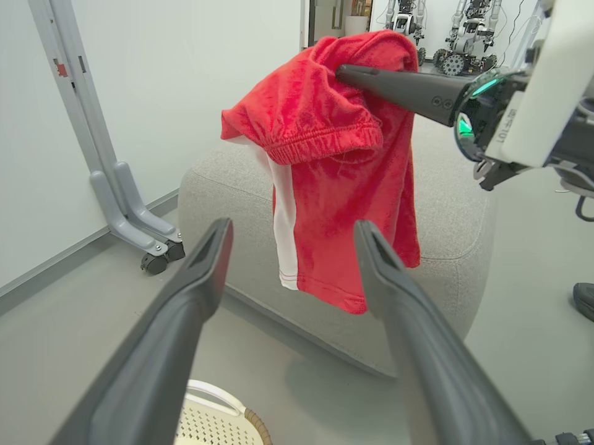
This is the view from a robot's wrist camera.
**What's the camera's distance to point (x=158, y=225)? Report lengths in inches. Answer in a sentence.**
The distance from the camera to point (x=158, y=225) is 32.6 in.

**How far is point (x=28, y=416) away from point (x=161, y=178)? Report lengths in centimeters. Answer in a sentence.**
Point (x=161, y=178) lies at a distance from point (x=28, y=416) of about 63.9 cm.

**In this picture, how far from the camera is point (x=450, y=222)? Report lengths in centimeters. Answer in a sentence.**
Measured from the camera, point (x=450, y=222) is 42.8 cm away.

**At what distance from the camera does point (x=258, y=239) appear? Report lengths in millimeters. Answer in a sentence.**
Relative to the camera, point (x=258, y=239) sits at a depth of 492 mm.

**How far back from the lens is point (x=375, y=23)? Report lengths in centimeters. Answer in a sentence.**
The distance from the camera to point (x=375, y=23) is 351.4 cm.

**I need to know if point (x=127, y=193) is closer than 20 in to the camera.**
no

